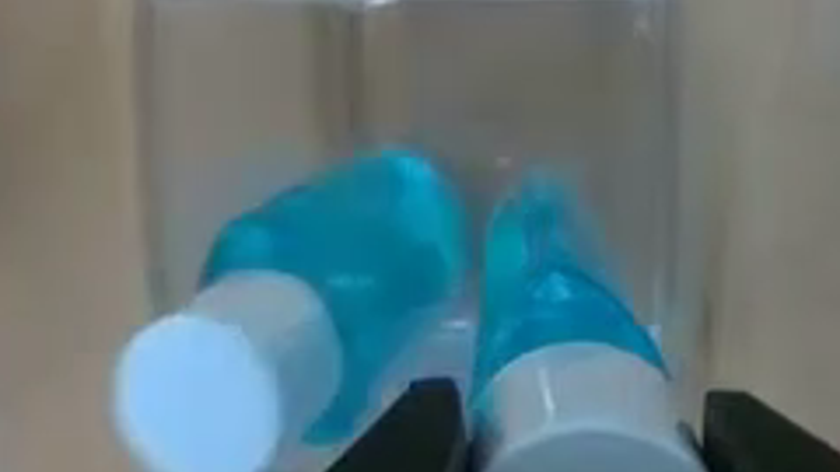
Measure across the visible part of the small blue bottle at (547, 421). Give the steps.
Physical size ≈ 1.8 cm
Edge pixels: (474, 421), (680, 421)
Size in the image = 680 - 474 = 206 px
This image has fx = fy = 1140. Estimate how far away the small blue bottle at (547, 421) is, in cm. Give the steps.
Depth = focal length · physical size / size in the image = 1140 · 1.8 / 206 = 10.0 cm
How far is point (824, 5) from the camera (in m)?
0.200
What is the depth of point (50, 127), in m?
0.233
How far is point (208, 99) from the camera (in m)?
0.225
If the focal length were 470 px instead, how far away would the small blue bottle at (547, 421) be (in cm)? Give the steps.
Depth = focal length · physical size / size in the image = 470 · 1.8 / 206 = 4.1 cm
